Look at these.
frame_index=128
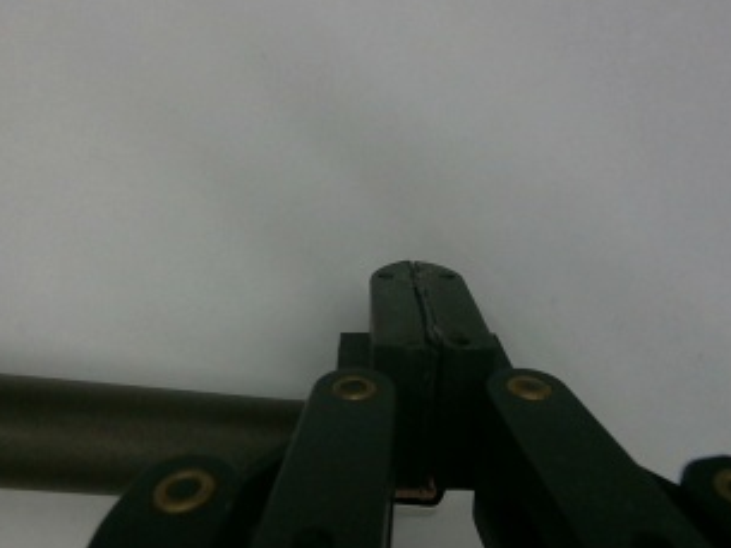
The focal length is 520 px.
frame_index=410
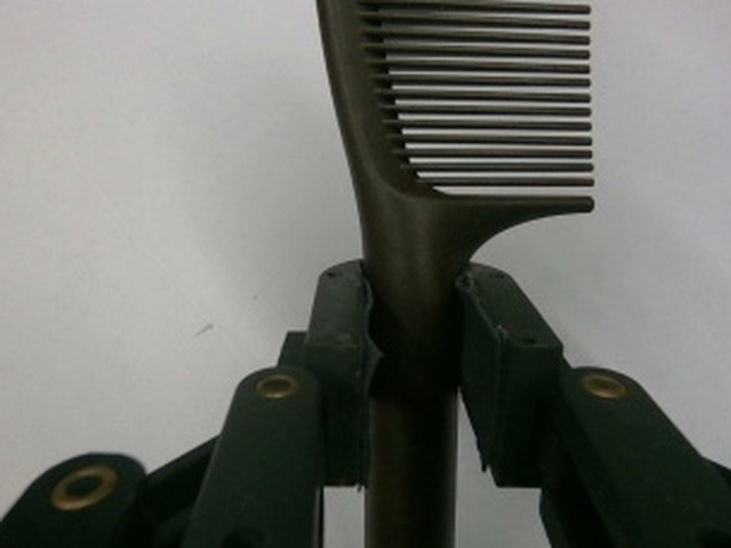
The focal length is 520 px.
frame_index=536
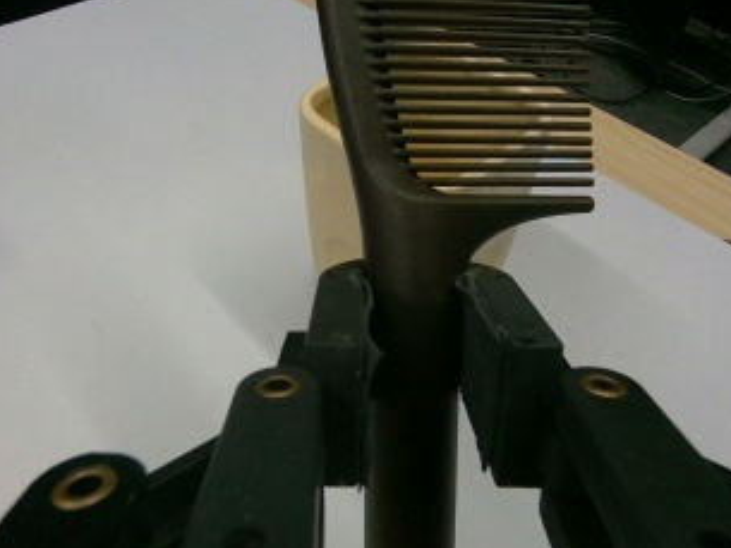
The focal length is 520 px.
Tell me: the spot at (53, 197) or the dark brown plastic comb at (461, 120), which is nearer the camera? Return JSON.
{"result": "dark brown plastic comb at (461, 120)"}
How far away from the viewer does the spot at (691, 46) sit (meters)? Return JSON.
{"result_m": 1.683}
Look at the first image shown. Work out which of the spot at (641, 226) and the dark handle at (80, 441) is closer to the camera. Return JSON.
{"result": "dark handle at (80, 441)"}
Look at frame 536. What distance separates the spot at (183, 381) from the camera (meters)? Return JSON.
{"result_m": 0.249}
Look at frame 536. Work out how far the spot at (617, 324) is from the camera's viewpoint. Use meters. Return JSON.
{"result_m": 0.271}
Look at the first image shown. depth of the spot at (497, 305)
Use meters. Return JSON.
{"result_m": 0.123}
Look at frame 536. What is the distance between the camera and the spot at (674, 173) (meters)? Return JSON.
{"result_m": 0.379}
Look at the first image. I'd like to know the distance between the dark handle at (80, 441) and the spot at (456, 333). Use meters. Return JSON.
{"result_m": 0.056}
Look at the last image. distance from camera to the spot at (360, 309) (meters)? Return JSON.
{"result_m": 0.086}
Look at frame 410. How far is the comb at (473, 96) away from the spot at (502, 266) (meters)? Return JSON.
{"result_m": 0.097}
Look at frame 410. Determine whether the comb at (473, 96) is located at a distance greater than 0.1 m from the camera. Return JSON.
{"result": false}
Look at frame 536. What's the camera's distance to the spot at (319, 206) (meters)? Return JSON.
{"result_m": 0.232}
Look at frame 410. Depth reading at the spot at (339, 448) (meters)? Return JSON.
{"result_m": 0.074}
